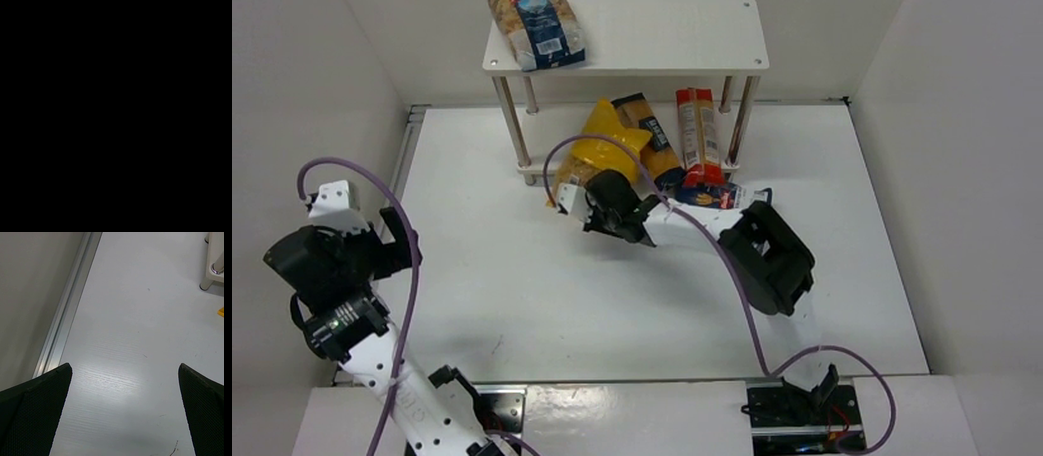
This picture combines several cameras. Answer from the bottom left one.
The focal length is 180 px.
Q: Approach-axis distance from fingertips to the metal rail located at (66, 325), please.
A: 21.3 cm
Q: For the metal rail located at (66, 325), what's the left/right correction for the gripper?
A: left: 14.1 cm
